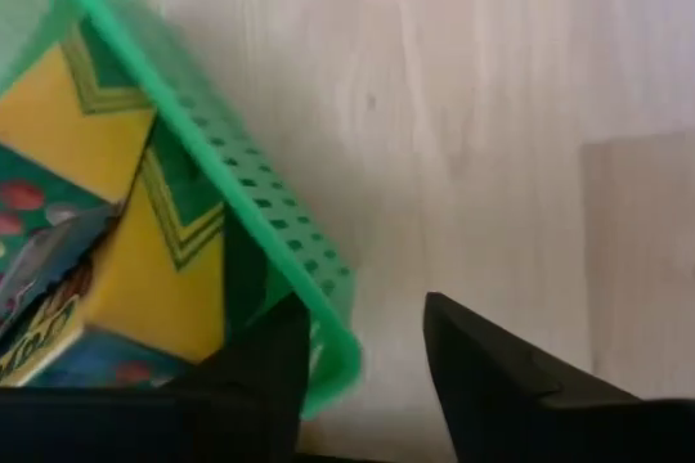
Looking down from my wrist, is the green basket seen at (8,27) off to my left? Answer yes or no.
yes
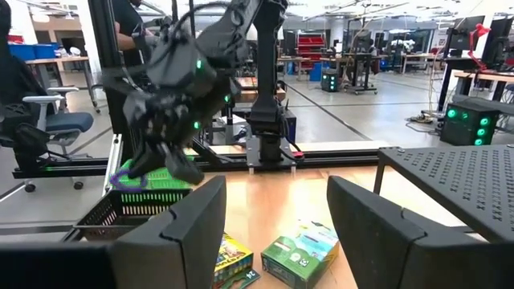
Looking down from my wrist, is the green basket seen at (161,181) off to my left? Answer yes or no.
yes
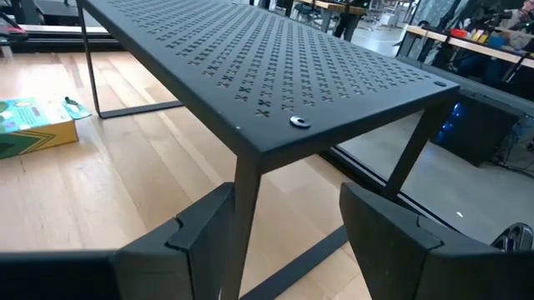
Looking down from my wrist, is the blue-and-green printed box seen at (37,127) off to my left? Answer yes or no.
yes
